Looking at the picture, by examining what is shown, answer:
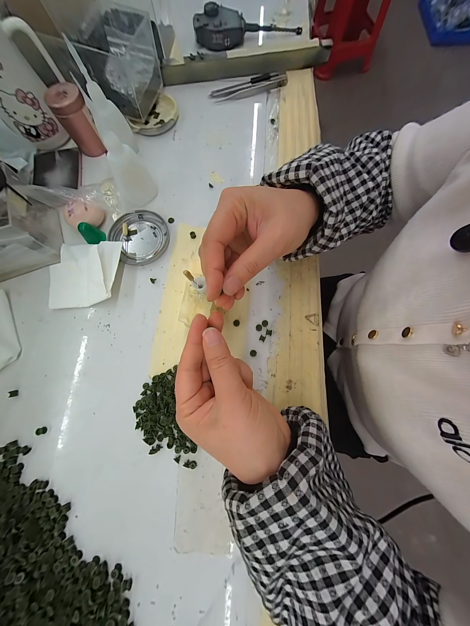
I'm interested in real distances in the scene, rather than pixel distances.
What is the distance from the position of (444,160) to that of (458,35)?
2.62 metres

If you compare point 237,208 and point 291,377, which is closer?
point 237,208

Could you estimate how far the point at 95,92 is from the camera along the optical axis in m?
0.24

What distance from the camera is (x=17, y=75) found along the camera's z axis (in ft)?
0.82

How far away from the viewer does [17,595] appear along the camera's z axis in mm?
179

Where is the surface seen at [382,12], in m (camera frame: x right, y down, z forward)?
(0.879, -1.795, 1.213)

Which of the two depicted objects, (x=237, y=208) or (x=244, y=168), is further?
(x=244, y=168)

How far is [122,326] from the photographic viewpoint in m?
0.25

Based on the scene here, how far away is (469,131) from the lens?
6.94 inches

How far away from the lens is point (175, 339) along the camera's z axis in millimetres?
244

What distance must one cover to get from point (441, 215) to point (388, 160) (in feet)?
0.38

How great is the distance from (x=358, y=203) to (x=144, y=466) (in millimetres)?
347

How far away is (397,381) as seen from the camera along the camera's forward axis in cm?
18.6

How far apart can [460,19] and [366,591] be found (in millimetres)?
2985

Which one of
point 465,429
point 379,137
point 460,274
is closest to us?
point 465,429

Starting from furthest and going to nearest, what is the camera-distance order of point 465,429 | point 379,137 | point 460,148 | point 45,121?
point 45,121 > point 379,137 > point 460,148 > point 465,429

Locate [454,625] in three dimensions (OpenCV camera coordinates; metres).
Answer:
(0.150, 0.214, 0.139)

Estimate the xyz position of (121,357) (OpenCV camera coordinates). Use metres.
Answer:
(-0.134, 0.053, 0.241)

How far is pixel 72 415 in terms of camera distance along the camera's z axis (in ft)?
0.74

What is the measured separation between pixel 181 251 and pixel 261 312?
13.4 cm

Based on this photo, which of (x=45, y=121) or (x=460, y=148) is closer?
(x=460, y=148)

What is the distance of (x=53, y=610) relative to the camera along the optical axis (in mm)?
178

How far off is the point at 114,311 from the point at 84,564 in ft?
0.81
